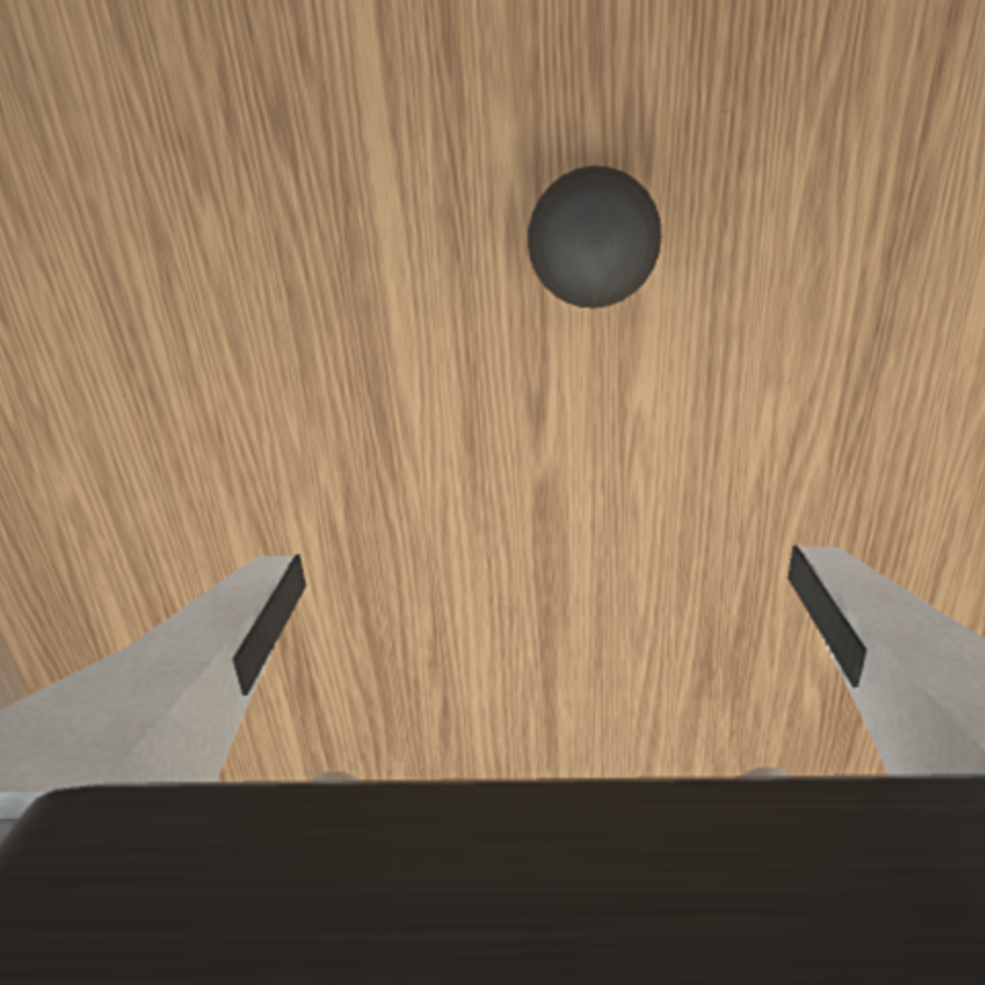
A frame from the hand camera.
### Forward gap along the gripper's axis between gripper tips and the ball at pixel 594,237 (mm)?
113 millimetres.

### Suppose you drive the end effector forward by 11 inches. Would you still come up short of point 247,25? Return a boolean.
False

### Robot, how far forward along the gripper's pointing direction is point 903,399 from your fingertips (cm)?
15.2 centimetres.

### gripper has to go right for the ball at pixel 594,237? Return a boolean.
True

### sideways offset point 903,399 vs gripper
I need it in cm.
Right 13.8 centimetres.

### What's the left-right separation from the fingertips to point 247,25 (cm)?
Left 9.3 centimetres.

